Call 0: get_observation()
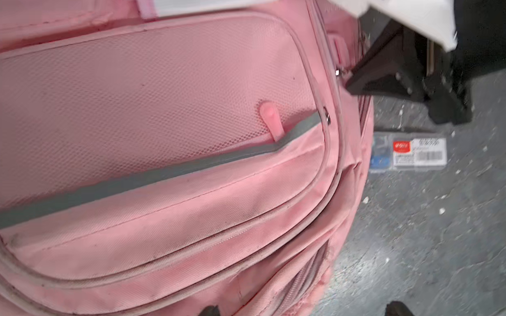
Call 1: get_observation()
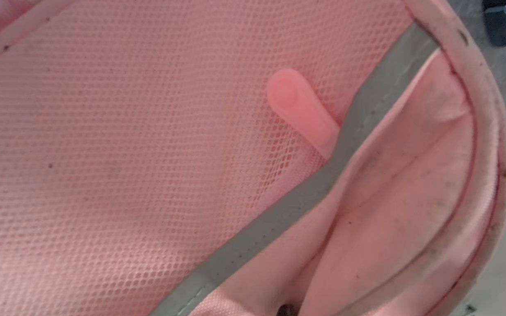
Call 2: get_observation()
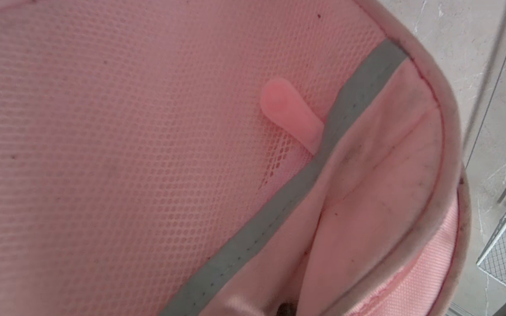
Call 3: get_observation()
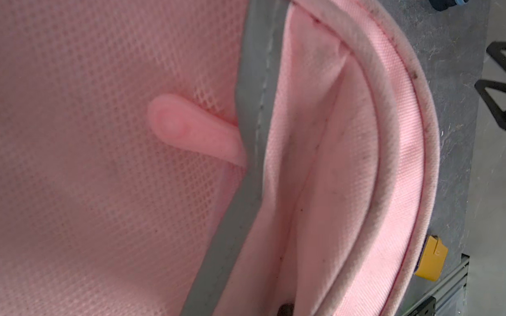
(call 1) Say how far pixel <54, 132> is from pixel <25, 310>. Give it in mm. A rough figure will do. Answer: 53 millimetres
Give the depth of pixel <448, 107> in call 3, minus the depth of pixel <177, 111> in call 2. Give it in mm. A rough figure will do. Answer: 394 millimetres
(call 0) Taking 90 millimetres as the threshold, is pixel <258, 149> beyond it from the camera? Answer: Yes
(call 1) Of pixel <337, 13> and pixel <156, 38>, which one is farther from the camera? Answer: Pixel <156, 38>
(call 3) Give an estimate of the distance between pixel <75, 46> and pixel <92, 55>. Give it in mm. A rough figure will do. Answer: 4 millimetres
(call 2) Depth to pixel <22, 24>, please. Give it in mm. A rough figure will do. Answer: 93 millimetres
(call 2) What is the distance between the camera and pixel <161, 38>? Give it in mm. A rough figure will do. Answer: 97 millimetres
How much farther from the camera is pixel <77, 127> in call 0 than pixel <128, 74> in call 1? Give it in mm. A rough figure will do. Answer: 116 millimetres
